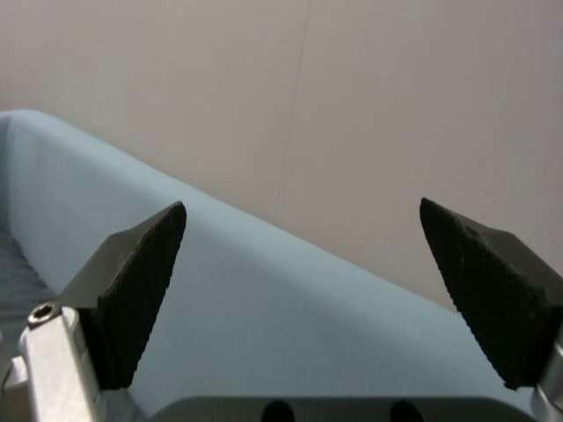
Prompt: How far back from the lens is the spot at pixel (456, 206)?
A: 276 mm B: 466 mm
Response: B: 466 mm

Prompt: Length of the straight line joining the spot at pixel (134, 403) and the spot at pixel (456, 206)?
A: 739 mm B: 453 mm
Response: A: 739 mm

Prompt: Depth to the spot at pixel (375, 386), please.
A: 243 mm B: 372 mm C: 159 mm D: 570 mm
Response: B: 372 mm

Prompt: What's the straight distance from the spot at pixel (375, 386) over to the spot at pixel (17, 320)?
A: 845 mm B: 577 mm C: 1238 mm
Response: A: 845 mm

